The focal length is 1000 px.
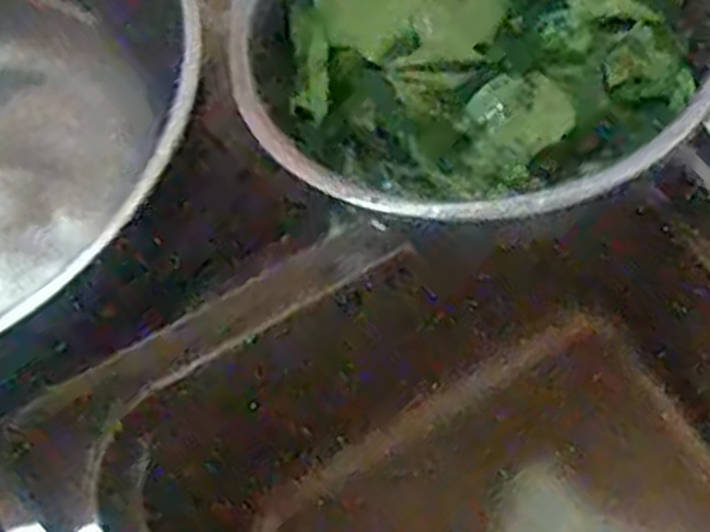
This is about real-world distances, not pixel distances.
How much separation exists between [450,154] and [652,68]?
12.4cm

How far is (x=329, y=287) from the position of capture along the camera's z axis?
0.587 m

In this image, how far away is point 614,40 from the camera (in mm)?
545

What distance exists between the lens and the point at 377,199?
1.607 feet

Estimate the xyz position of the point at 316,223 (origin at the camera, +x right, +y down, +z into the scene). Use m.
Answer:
(-0.020, -0.025, 0.584)

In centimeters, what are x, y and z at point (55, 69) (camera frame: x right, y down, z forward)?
(-19.3, -13.0, 69.4)

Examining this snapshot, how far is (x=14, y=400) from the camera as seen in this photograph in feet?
1.854

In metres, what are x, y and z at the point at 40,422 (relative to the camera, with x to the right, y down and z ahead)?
(-0.160, 0.080, 0.565)

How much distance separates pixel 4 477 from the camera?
555 mm

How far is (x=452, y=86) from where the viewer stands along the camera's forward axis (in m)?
0.546

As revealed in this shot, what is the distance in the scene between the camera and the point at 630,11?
0.553 meters

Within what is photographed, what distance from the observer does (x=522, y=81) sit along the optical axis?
1.765 ft

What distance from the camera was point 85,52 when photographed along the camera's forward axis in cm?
69.6

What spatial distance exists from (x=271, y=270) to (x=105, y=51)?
0.725 feet
